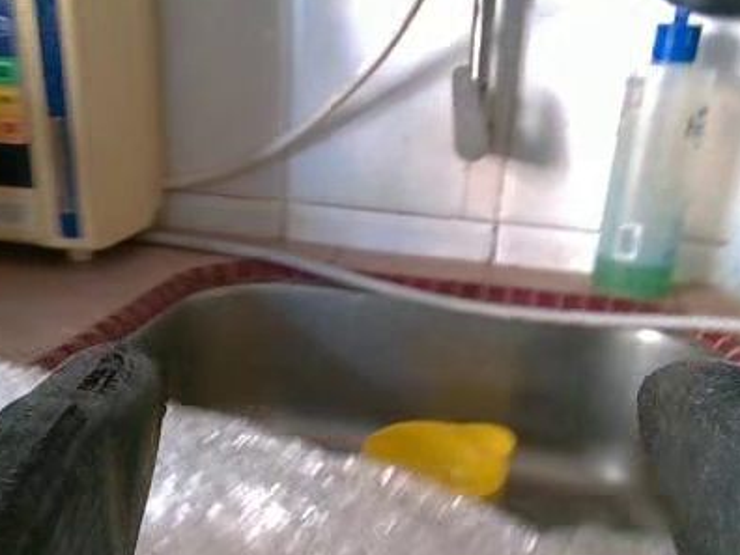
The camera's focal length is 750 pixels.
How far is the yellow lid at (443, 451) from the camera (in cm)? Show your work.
Actual size ~ 10.5 cm
Endpoints: (373, 435), (511, 467)
Size in pixels = sqrt((511 - 373)**2 + (467 - 435)**2) = 142 px
Distance from the camera = focal length * actual size / size in pixels = 750 * 10.5 / 142 = 55.5 cm
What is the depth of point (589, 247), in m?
0.63
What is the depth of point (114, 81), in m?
0.56
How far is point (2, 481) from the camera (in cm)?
6.6
